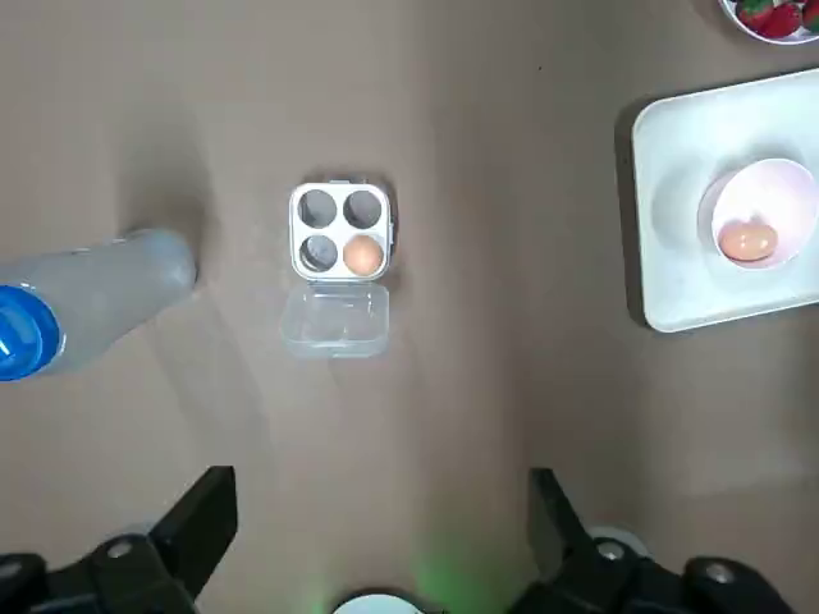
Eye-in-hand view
(1) If we only count the gripper's forward direction, how far is the four-cell egg carton located at (339,233) from the fingertips? Answer in a sentence.
Solution: The forward offset of the four-cell egg carton located at (339,233) from the gripper's fingertips along the gripper's axis is 38.3 centimetres.
(2) Shift the hand to face the four-cell egg carton located at (339,233): how much over and up or down? Answer in a sentence.
Solution: Pointing the fingers straight at the four-cell egg carton located at (339,233) calls for a shift of 7.4 centimetres left and 8.8 centimetres up.
